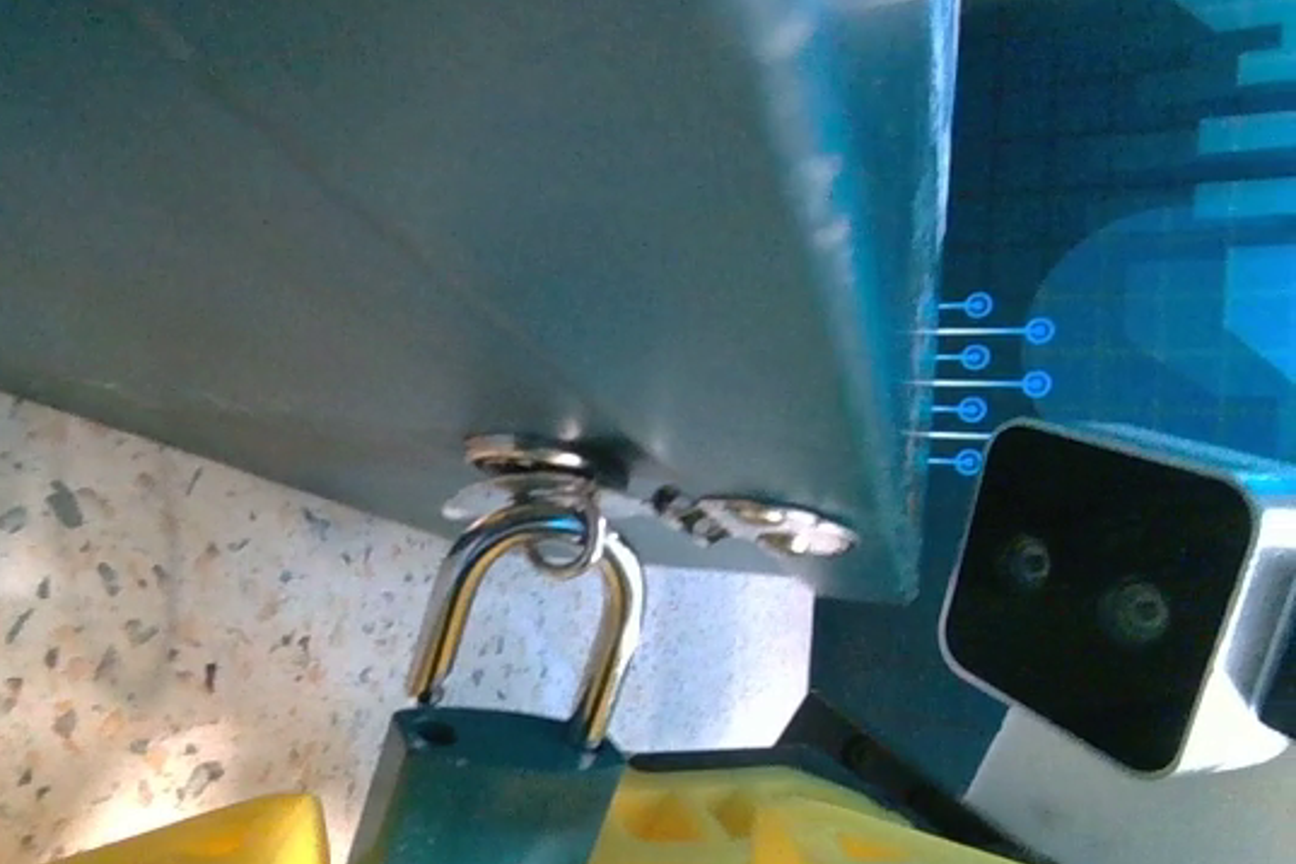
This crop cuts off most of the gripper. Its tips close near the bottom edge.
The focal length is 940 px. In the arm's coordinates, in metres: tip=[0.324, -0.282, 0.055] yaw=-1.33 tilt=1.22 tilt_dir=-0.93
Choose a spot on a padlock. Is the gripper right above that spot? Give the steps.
Padlock: pixel (476, 850)
Going straight down, the gripper lands at: (536, 843)
Gap right in the image ≈ -0.005 m
Gap up in the image ≈ 0.001 m
Image right, in the arm's axes = (cos(yaw), sin(yaw)) = (cos(-1.33), sin(-1.33)) = (0.238, -0.971)
Image up, in the arm's axes = (-sin(yaw), cos(yaw)) = (0.971, 0.238)
Move = gap right · image right + gap up · image up = -0.005 · (0.238, -0.971) + 0.001 · (0.971, 0.238) = (0.000, 0.005) m
Target = tip + move = (0.324, -0.282) + (0.000, 0.005) = (0.324, -0.277) m
Length of the move = √(0.000² + 0.005²) = 0.005 m
Lined up (within 0.02 m)? 0.005 < 0.02, so yes
